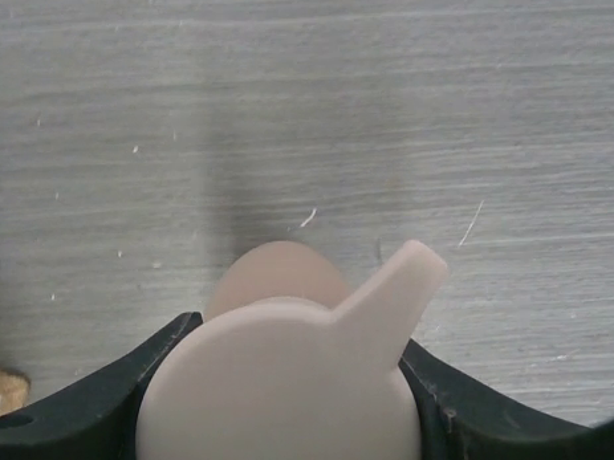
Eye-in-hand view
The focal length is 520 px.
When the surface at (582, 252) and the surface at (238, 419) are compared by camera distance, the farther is the surface at (582, 252).
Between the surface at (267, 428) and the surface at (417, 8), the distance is 261 millimetres.
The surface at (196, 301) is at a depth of 288 millimetres.
